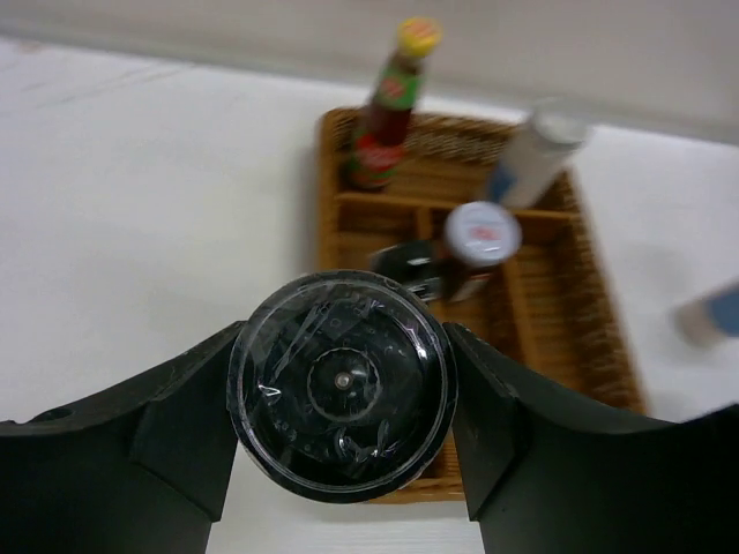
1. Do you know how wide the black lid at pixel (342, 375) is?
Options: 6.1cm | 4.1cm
6.1cm
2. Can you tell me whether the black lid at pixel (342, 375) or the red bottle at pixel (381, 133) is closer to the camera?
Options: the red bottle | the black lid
the black lid
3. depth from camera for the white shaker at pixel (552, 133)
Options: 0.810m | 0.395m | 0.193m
0.395m
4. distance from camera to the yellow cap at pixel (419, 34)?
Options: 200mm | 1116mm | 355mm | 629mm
355mm
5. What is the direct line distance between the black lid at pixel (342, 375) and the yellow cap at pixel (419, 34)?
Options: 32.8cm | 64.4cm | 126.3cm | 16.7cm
32.8cm
